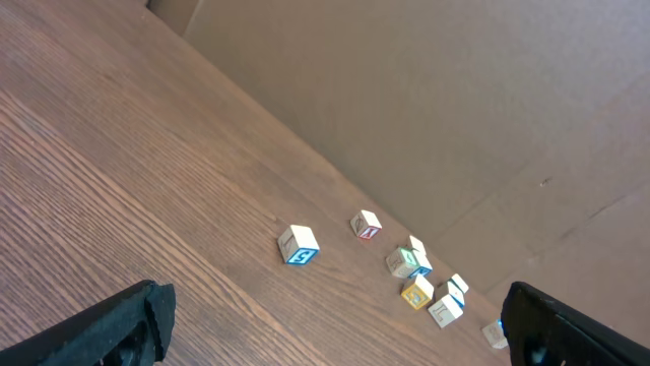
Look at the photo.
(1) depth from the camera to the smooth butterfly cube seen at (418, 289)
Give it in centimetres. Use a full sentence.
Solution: The smooth butterfly cube seen at (418, 289) has a depth from the camera of 44.5 centimetres.
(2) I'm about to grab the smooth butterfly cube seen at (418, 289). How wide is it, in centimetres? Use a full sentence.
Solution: The true width of the smooth butterfly cube seen at (418, 289) is 3.6 centimetres.
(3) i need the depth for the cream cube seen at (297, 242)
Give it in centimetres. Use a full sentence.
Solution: Seen from the camera, the cream cube seen at (297, 242) lies at a depth of 34.7 centimetres.
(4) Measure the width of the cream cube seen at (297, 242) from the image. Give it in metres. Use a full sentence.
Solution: To grasp the cream cube seen at (297, 242), the gripper must open about 0.038 metres.
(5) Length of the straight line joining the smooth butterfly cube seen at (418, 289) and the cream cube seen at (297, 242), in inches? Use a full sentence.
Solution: The direct distance between the smooth butterfly cube seen at (418, 289) and the cream cube seen at (297, 242) works out to 7.9 inches.
